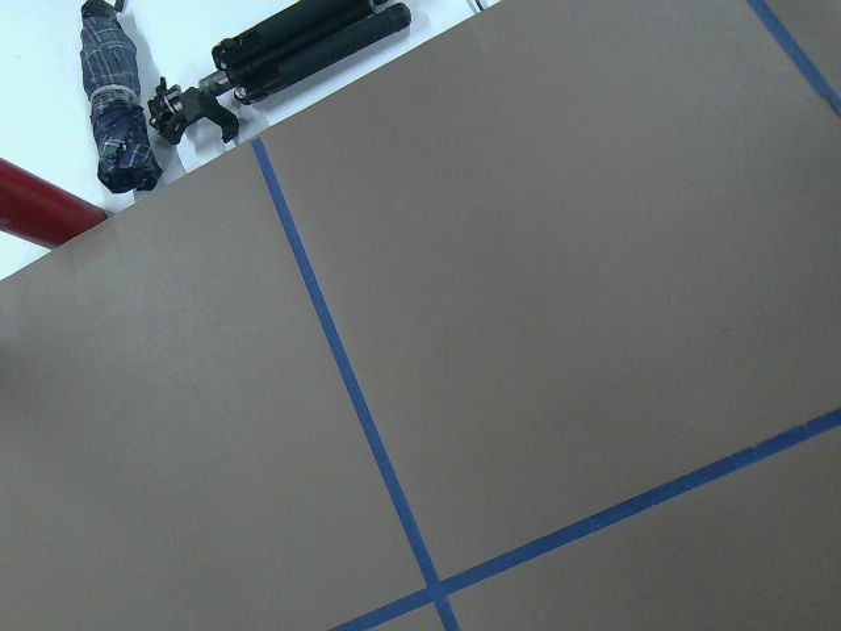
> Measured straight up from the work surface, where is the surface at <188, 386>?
about 0.0 cm
